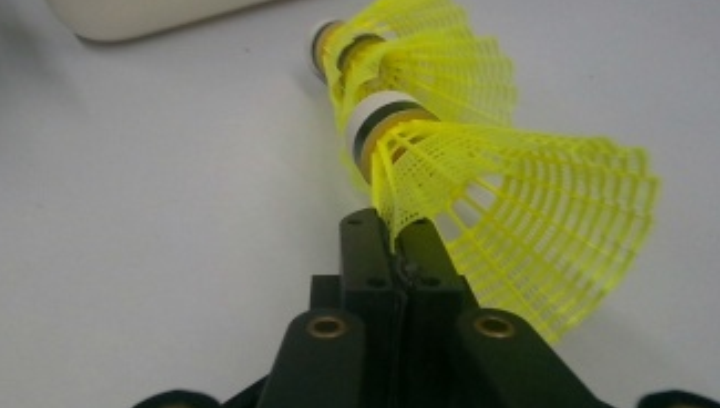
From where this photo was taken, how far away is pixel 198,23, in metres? 0.276 m
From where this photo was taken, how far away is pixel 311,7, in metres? 0.289 m
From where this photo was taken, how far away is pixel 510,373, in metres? 0.061 m
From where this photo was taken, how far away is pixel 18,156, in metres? 0.200 m
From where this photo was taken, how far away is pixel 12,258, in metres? 0.165 m
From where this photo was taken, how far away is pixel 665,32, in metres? 0.271 m
